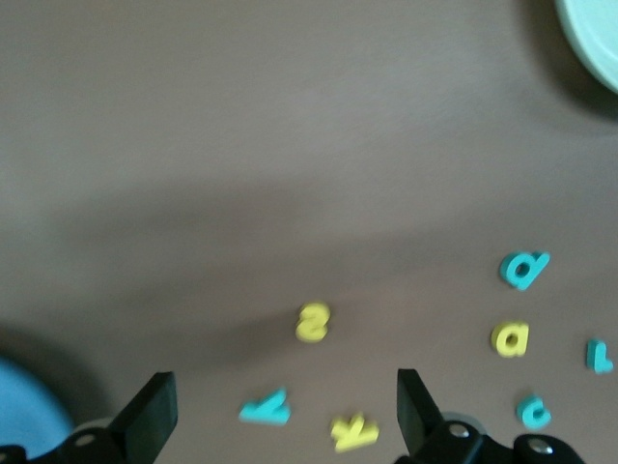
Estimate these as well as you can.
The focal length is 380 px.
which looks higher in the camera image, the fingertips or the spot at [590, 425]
the fingertips
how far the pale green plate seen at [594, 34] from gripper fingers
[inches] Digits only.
10.8
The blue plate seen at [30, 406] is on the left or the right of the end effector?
left
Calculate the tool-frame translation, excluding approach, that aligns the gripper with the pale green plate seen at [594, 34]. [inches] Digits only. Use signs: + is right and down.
7.4, -7.2
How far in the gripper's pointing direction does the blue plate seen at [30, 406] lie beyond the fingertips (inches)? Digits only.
3.0
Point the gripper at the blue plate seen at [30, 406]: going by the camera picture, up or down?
down
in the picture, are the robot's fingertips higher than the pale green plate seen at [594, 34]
no
